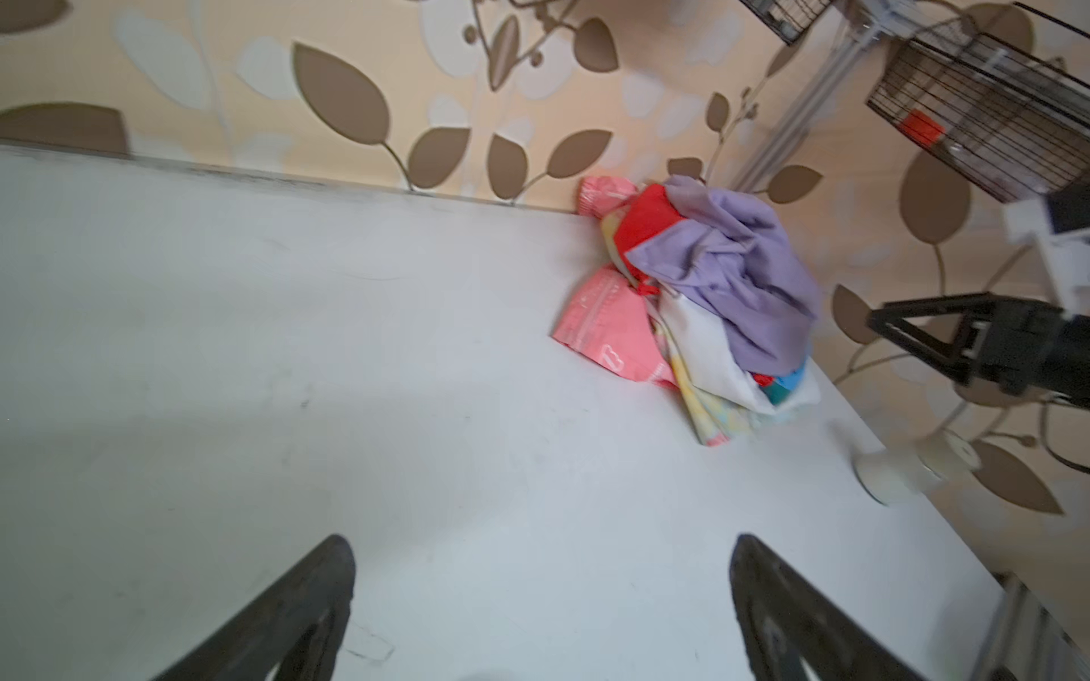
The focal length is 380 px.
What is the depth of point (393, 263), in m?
0.421
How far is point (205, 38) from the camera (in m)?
0.345
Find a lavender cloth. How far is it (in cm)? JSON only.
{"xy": [724, 256], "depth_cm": 45.4}
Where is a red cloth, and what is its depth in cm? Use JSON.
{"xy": [653, 216], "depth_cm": 51.0}
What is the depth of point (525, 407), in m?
0.377
